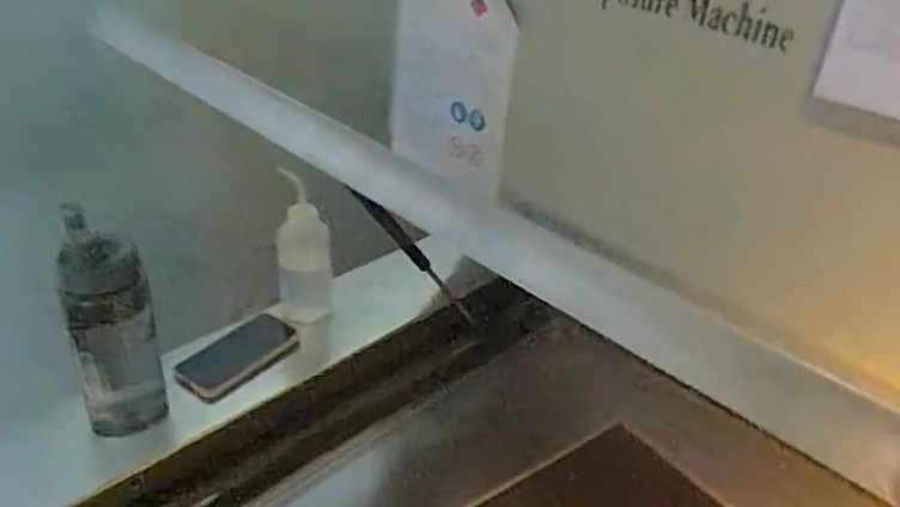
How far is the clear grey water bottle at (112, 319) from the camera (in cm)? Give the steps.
Endpoints: (78, 204), (126, 435)
Real span ~ 27.0 cm
Span in the image = sqrt((126 - 78)**2 + (435 - 204)**2) = 236 px
Focal length ~ 750 px
Depth = focal length * real span / span in the image = 750 * 27.0 / 236 = 85.8 cm
